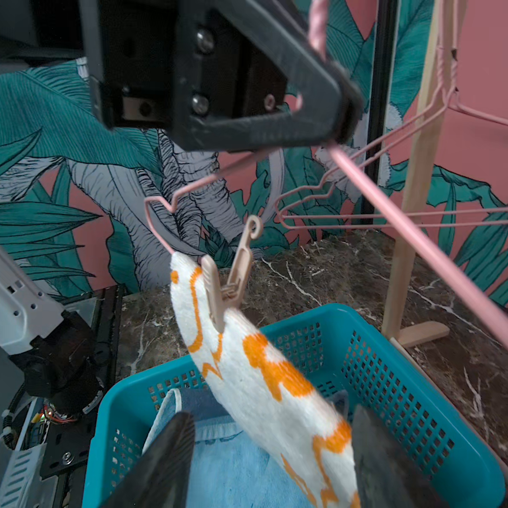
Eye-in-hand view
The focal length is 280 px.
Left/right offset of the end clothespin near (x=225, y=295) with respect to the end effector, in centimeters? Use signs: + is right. -3.1
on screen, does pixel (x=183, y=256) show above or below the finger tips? Above
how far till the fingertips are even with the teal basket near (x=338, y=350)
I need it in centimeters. 27.6
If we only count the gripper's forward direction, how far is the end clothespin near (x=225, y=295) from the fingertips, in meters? 0.101
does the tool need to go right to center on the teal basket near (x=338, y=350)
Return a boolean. True
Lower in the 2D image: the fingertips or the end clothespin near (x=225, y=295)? The fingertips
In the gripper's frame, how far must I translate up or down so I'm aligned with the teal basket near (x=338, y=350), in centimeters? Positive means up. -22.5
